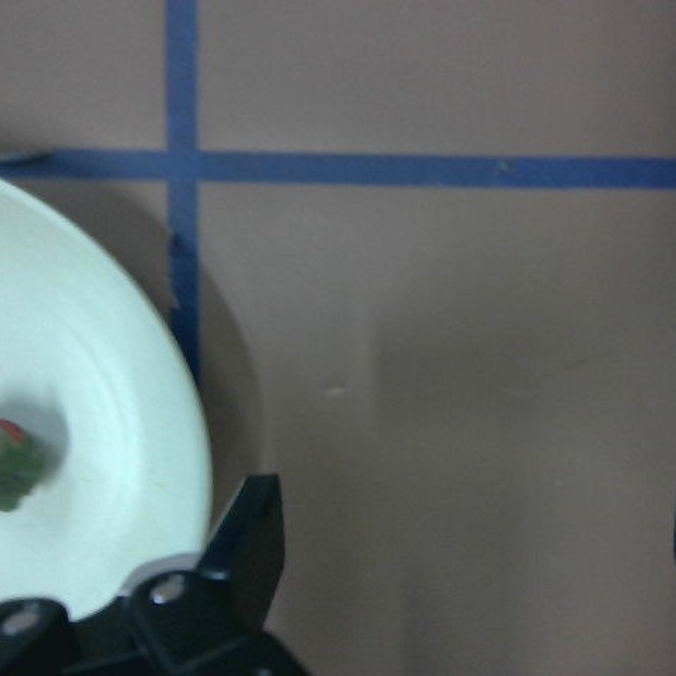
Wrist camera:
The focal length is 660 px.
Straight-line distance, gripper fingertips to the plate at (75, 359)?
13.8cm.
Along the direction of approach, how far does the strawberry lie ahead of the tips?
5.0cm.
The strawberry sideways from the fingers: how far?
Left by 15.1cm.
